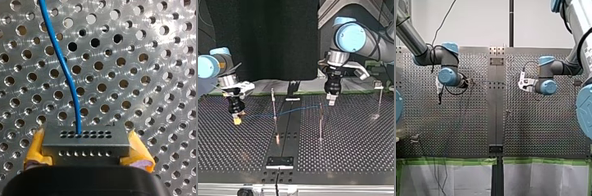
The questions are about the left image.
front-most of pixel 194,168, pixel 86,81: Pixel 86,81.
Distance (pixel 61,90, pixel 0,14): 0.081 metres.
camera-to-pixel 0,14 distance: 0.202 metres.
sensor-to-pixel 105,23 distance: 0.213 metres.
pixel 61,90 camera distance: 0.221 metres.
depth to pixel 111,80: 0.224 metres.
measured distance pixel 111,80 to pixel 33,111: 0.076 metres.
3D distance between pixel 86,81 and pixel 194,168: 0.143 metres.
